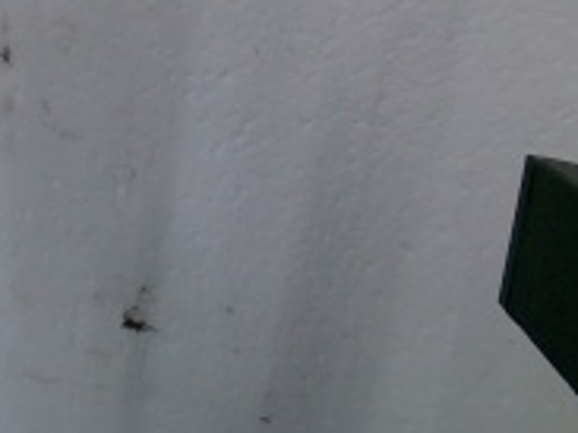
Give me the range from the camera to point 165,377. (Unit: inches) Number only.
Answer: 7.2
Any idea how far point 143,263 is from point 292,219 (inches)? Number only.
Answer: 1.6
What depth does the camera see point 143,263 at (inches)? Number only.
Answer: 6.9
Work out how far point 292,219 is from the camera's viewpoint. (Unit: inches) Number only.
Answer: 6.8
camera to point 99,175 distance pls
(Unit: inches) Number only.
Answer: 6.6
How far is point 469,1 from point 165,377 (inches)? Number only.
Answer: 4.7
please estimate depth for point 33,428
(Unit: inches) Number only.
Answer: 7.4
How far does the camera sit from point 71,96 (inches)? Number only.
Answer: 6.4
